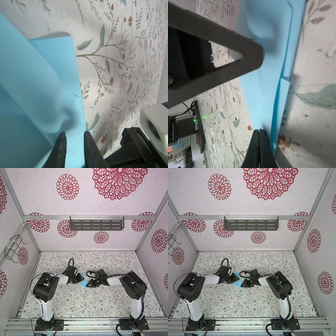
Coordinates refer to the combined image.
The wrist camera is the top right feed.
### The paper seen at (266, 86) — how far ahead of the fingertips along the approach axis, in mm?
17 millimetres

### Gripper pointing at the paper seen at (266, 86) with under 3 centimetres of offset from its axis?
No

